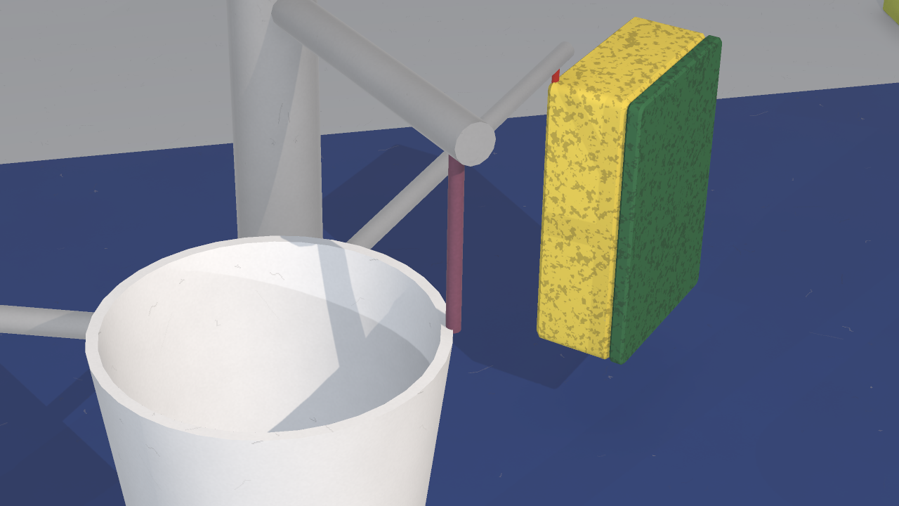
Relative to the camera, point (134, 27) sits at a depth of 2.744 m.
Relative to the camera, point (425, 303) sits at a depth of 0.469 m.
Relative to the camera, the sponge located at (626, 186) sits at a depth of 0.688 m.
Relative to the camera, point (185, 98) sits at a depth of 2.550 m.
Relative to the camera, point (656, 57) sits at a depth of 0.705 m.
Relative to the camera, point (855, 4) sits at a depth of 2.854 m.
